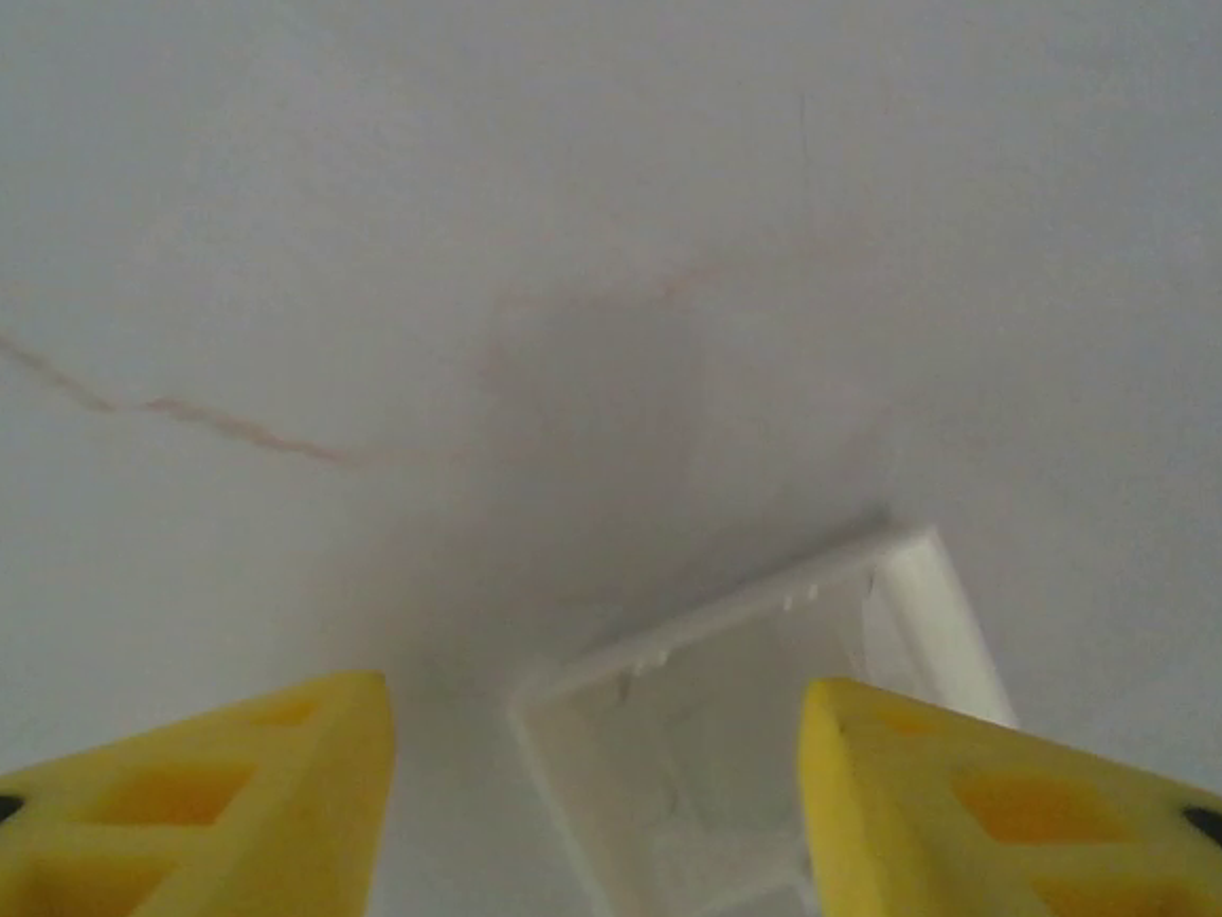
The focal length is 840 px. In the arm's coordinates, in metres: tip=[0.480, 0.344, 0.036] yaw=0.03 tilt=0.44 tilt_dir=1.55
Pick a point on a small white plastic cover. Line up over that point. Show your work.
Small white plastic cover: at (727, 776)
Where the gripper would land: (593, 672)
Offset right in the image ~ 0.018 m
Offset up in the image ~ -0.014 m
Image right, in the arm's axes = (cos(yaw), sin(yaw)) = (cos(0.03), sin(0.03)) = (1.000, 0.030)
Image up, in the arm's axes = (-sin(yaw), cos(yaw)) = (-0.030, 1.000)
Move = offset right * image right + offset up * image up = 0.018 * (1.000, 0.030) + (-0.014) * (-0.030, 1.000) = (0.018, -0.013) m
Goal = tip + move = (0.480, 0.344) + (0.018, -0.013) = (0.498, 0.331) m
Distance to move = sqrt(0.018**2 + (-0.013)**2) = 0.022 m
Lined up before the move (within 0.02 m)? 0.022 >= 0.02, so no
